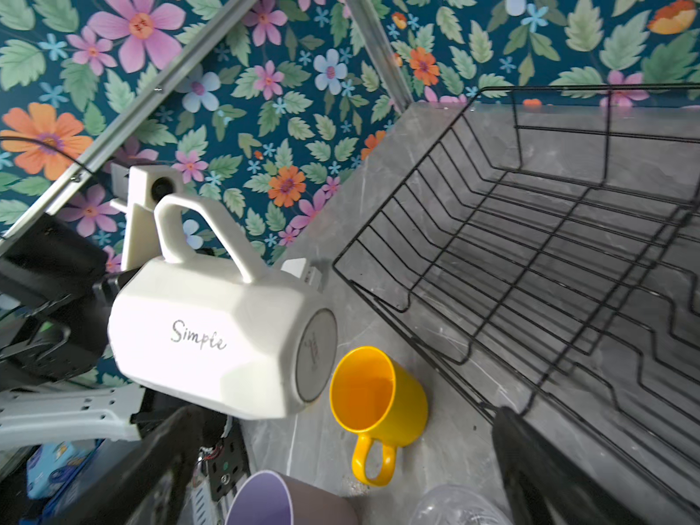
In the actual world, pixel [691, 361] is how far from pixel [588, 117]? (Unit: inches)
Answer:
Approx. 13.7 in
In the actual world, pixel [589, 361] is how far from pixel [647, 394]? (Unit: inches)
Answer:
Approx. 1.7 in
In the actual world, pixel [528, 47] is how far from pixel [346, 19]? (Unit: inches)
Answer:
Approx. 16.0 in
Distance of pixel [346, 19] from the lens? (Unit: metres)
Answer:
Approx. 0.664 m
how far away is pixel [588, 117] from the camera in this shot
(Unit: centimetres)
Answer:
Approx. 44.7 cm
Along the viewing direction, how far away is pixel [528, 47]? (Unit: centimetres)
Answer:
Approx. 47.4 cm
